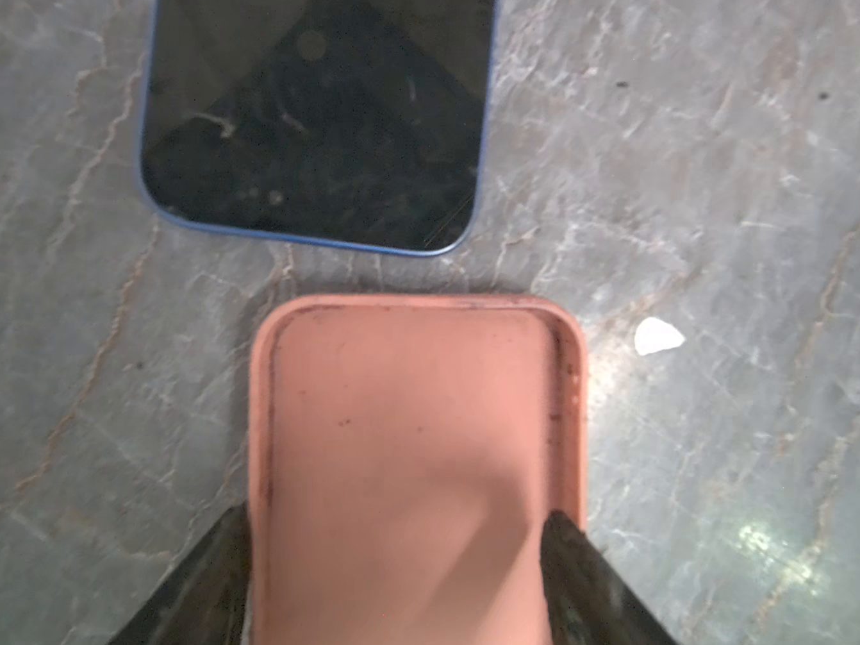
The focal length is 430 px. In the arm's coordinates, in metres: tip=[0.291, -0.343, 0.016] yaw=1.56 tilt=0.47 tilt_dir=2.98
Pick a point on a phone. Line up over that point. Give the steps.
Phone: at (326, 18)
Spot straight below the gripper: (392, 514)
Offset right in the picture ≈ -0.014 m
Offset up in the picture ≈ 0.103 m
Picture right, in the arm's axes = (cos(yaw), sin(yaw)) = (cos(1.56), sin(1.56)) = (0.011, 1.000)
Picture up, in the arm's axes = (-sin(yaw), cos(yaw)) = (-1.000, 0.011)
Move = offset right × picture right + offset up × picture up = -0.014 × (0.011, 1.000) + 0.103 × (-1.000, 0.011) = (-0.103, -0.013) m
New position = tip + move = (0.291, -0.343) + (-0.103, -0.013) = (0.188, -0.356) m
Length of the move = √((-0.103)² + (-0.013)²) = 0.104 m
Lined up before moving (within 0.02 m)? 0.104 ≥ 0.02, so no
